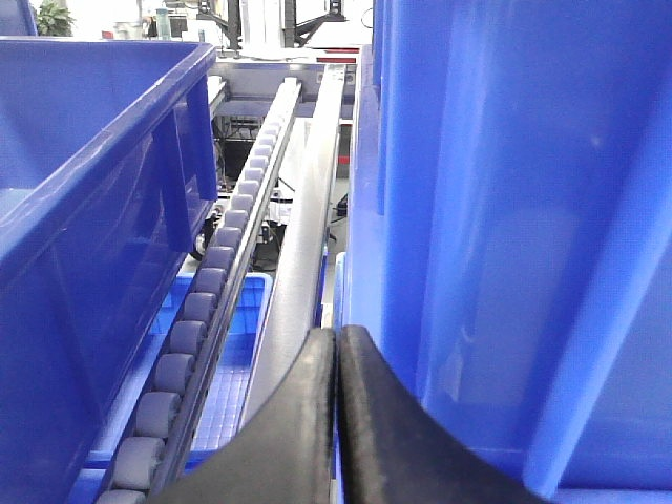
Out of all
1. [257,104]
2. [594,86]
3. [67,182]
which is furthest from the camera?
[257,104]

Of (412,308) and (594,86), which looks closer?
(594,86)

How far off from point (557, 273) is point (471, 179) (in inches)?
0.88

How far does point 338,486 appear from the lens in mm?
134

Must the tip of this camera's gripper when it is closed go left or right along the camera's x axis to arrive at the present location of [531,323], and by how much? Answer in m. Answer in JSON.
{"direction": "right", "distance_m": 0.035}

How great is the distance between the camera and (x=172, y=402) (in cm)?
33.7

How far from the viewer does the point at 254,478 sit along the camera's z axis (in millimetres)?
62

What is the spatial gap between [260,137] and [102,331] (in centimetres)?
42.8

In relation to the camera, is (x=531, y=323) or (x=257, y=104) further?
(x=257, y=104)

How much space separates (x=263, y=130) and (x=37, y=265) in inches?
20.81

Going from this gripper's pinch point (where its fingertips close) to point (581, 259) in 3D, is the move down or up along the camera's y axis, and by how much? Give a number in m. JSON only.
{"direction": "up", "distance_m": 0.026}

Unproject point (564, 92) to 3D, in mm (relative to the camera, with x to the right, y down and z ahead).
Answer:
(33, -21, 75)

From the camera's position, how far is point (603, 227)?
0.085m

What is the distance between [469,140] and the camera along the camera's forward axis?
0.086 metres

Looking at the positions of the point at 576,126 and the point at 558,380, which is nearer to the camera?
the point at 576,126

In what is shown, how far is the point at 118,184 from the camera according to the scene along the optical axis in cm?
33.7

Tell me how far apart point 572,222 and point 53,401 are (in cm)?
28.0

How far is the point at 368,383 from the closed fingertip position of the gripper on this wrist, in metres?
0.031

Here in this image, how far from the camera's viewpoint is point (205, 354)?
0.376m

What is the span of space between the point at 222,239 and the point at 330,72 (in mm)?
599

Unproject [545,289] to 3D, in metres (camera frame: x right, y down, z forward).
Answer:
(0.037, 0.010, 0.092)

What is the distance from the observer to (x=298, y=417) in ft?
0.260

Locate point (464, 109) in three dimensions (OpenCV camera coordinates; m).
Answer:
(0.021, -0.021, 0.086)

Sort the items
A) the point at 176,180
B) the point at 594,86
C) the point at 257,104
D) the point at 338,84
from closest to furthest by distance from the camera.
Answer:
the point at 594,86
the point at 176,180
the point at 338,84
the point at 257,104

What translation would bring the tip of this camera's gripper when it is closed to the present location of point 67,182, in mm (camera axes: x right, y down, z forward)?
(-138, -57, 147)

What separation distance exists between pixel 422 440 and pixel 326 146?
2.073 ft

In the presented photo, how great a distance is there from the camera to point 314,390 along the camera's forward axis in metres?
0.088
